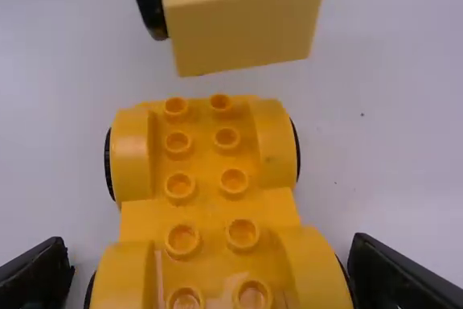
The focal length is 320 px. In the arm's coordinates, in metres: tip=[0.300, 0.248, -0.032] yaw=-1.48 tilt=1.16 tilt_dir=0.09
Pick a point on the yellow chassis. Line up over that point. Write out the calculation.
Yellow chassis: pixel (206, 205)
Where the gripper would land: (209, 253)
Error right in the image ~ 0.000 m
Error up in the image ~ 0.011 m
Image right, in the arm's axes = (cos(yaw), sin(yaw)) = (cos(-1.48), sin(-1.48)) = (0.091, -0.996)
Image up, in the arm's axes = (-sin(yaw), cos(yaw)) = (0.996, 0.091)
Move = error right * image right + error up * image up = 0.000 * (0.091, -0.996) + 0.011 * (0.996, 0.091) = (0.011, 0.001) m
Goal = tip + move = (0.300, 0.248) + (0.011, 0.001) = (0.311, 0.249) m
Length of the move = sqrt(0.011**2 + 0.001**2) = 0.011 m
Lined up before moving (within 0.02 m)? 0.011 < 0.02, so yes
